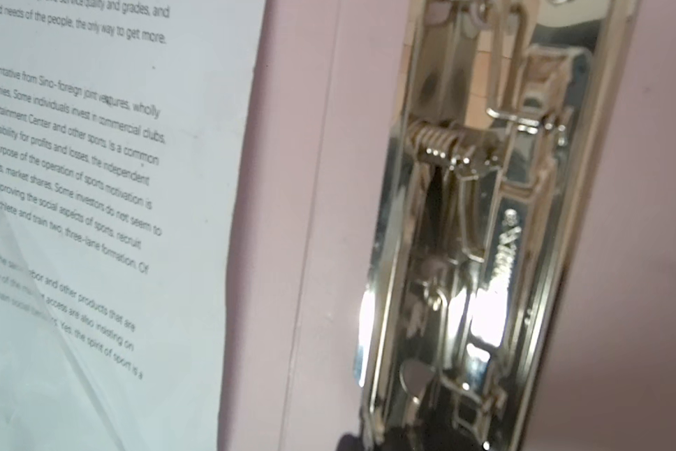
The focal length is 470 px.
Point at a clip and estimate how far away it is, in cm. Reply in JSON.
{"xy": [490, 215], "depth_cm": 8.0}
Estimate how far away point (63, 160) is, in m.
0.14
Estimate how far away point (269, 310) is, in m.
0.12
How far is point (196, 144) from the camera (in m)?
0.12
